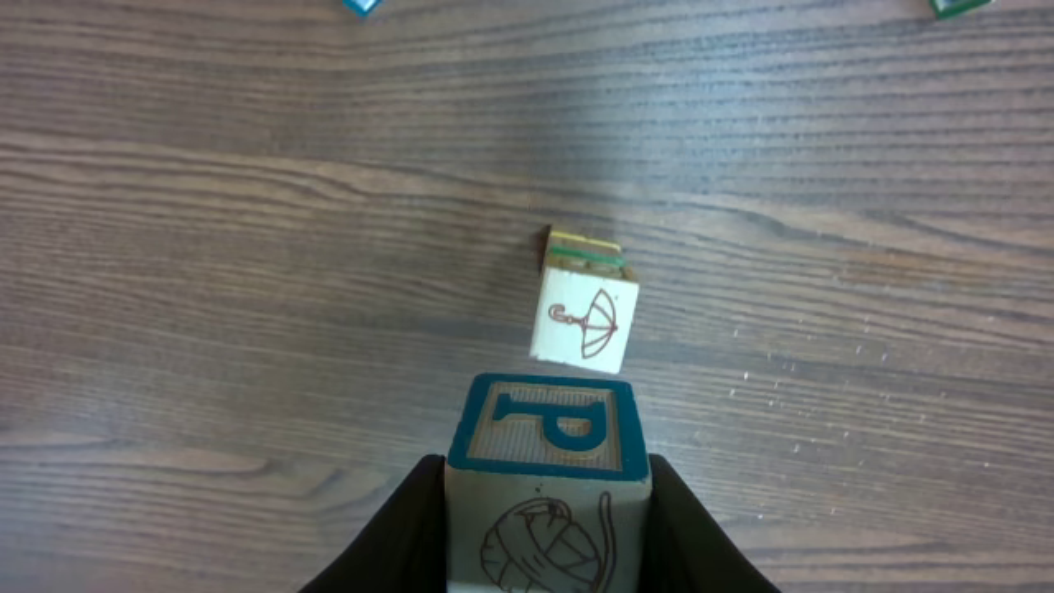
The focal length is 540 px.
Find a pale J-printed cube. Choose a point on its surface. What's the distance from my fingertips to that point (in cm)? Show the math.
Where the fingertips would meet: pixel (523, 487), depth: about 9.5 cm
Pale J-printed cube: pixel (547, 462), depth: about 8.0 cm
Ahead = object depth - fingertip depth = 8.0 - 9.5 = -1.5 cm
Right of the fingertips: about 0.4 cm
Down from the fingertips: about -0.9 cm
Straight-line distance = sqrt(ahead^2 + right^2 + down^2) = sqrt((-1.5)^2 + 0.4^2 + (-0.9)^2) = 1.8 cm
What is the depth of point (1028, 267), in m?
0.243
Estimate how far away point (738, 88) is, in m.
0.233
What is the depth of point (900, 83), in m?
0.228
